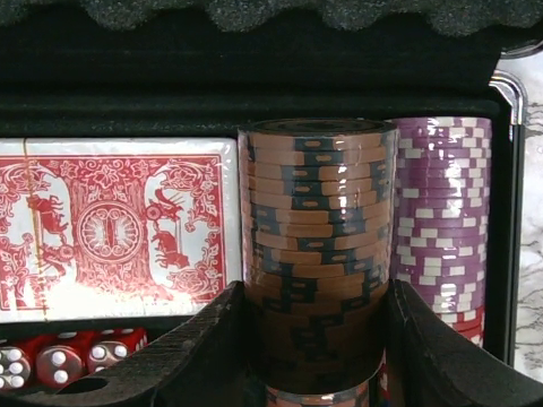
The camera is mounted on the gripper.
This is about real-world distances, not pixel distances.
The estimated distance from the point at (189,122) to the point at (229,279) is 58 mm.
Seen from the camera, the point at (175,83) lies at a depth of 165 mm.
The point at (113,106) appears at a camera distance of 163 mm.
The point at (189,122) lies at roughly 177 mm from the camera.
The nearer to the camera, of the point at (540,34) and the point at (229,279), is the point at (540,34).
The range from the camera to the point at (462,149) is 155 mm.
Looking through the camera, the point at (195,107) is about 164 mm away.
